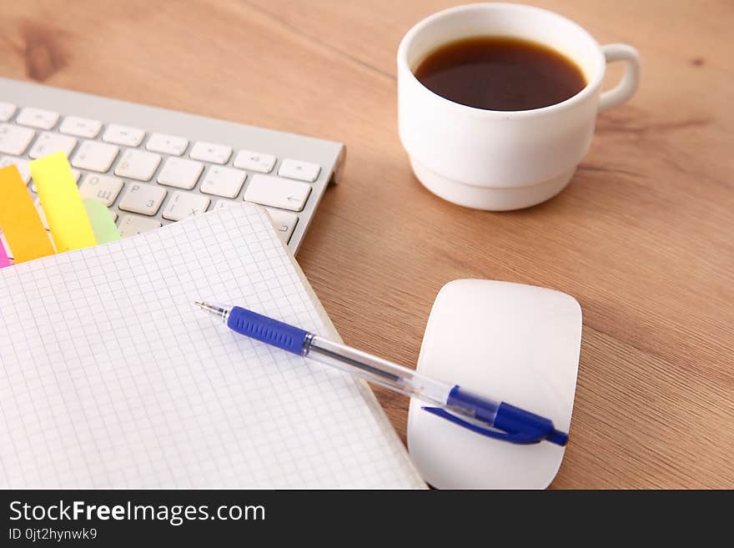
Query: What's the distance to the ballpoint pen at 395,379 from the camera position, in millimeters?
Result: 478 mm
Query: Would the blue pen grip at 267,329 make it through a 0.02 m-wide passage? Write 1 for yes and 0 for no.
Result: 1
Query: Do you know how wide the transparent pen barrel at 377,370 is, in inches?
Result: 0.4 in
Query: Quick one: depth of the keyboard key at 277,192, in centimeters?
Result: 56.5 cm
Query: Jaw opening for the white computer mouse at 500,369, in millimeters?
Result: 60 mm
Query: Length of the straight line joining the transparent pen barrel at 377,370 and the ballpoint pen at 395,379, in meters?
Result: 0.008 m
